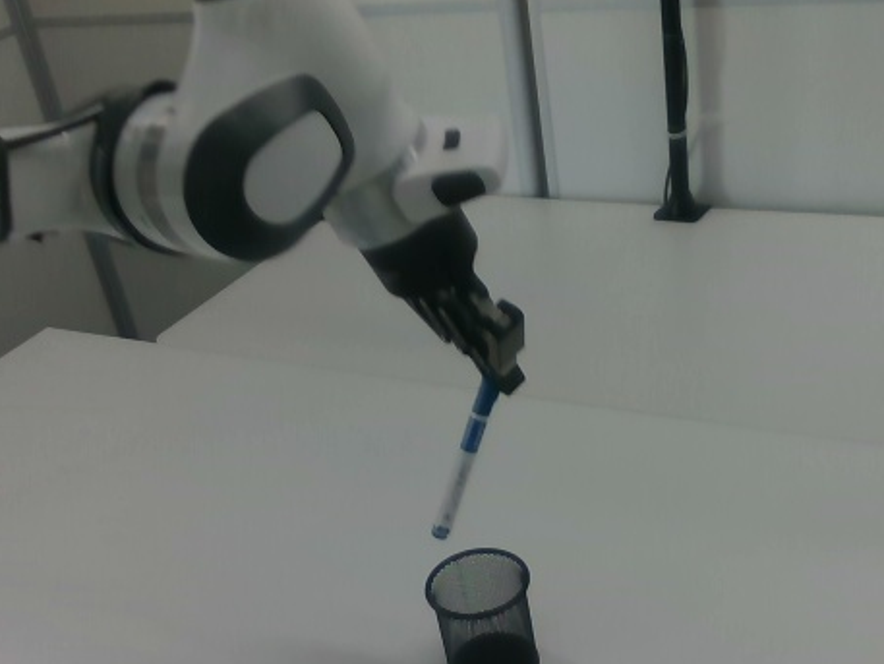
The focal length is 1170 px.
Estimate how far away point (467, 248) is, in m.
0.799
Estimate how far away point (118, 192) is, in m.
0.685
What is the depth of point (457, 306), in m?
0.821
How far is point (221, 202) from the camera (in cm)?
64.3
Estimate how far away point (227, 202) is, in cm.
64.3
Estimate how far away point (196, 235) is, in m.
0.658
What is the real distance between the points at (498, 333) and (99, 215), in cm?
26.5
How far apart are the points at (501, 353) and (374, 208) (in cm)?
14.6
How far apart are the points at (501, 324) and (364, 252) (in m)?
0.104
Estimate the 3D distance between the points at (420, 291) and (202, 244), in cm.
17.4
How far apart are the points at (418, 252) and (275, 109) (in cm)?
15.5
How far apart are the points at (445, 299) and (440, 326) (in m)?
0.042
